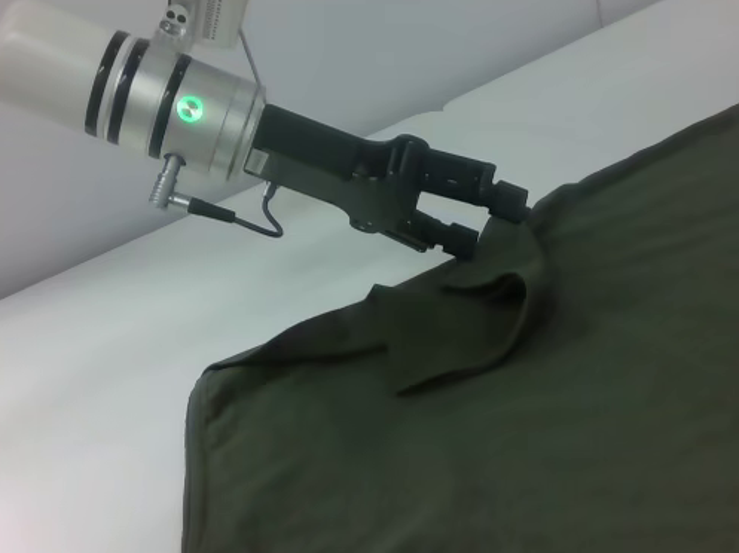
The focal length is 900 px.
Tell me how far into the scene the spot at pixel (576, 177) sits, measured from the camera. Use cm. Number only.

64.6

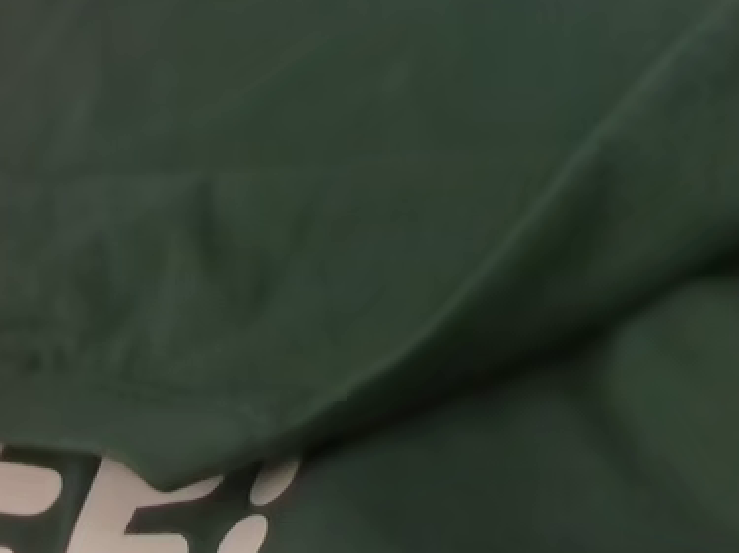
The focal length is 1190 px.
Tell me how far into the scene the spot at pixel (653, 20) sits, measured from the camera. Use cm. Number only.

33.3

